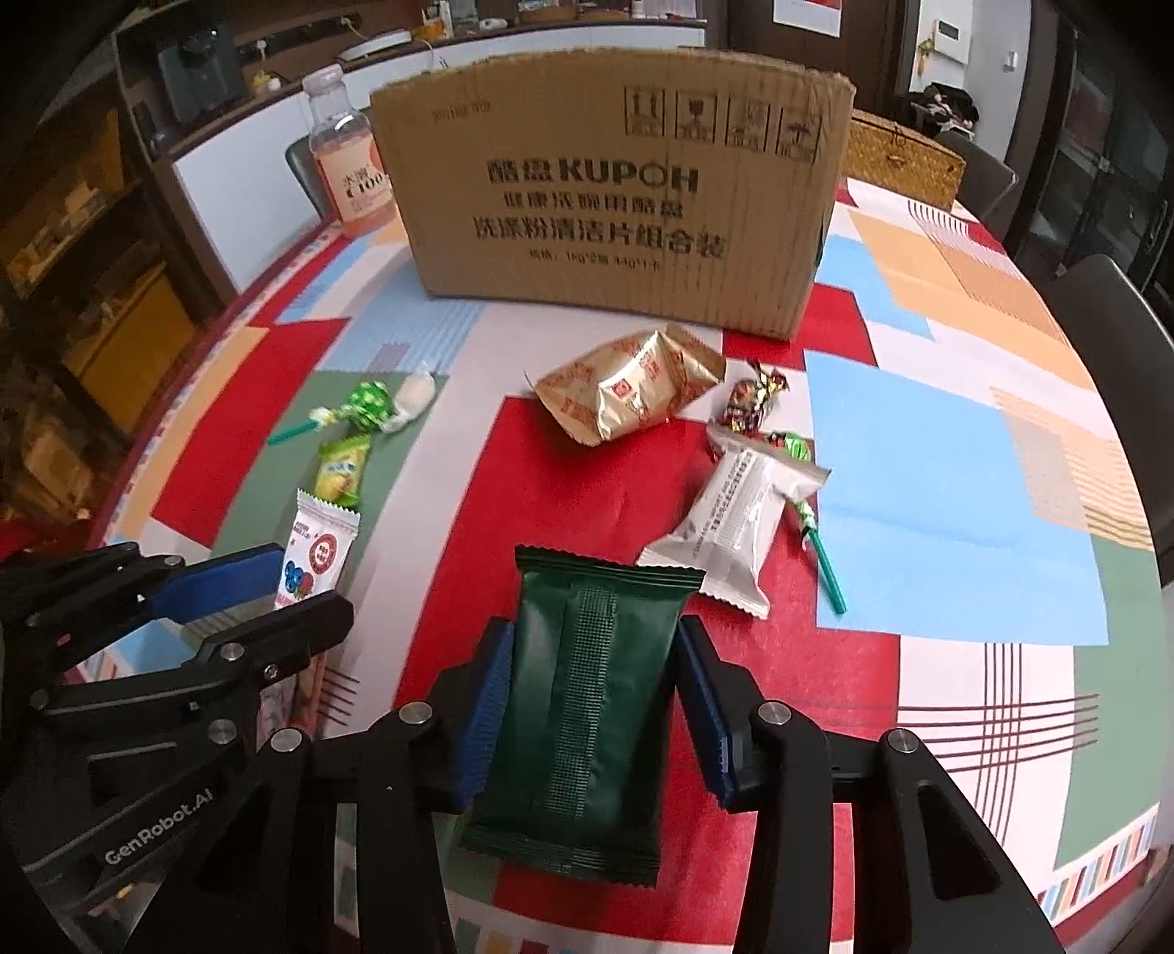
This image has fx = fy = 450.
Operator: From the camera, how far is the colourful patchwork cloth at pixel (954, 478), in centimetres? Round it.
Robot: 18 cm
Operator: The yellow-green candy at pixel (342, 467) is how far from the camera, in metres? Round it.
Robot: 0.19 m
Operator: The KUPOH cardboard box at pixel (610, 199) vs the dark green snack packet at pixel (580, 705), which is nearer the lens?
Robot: The dark green snack packet
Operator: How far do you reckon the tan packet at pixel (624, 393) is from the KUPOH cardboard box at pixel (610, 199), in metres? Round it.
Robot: 0.10 m
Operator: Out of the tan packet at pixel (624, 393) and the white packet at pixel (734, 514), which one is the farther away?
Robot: The tan packet
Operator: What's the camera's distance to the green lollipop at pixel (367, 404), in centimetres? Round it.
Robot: 20 cm
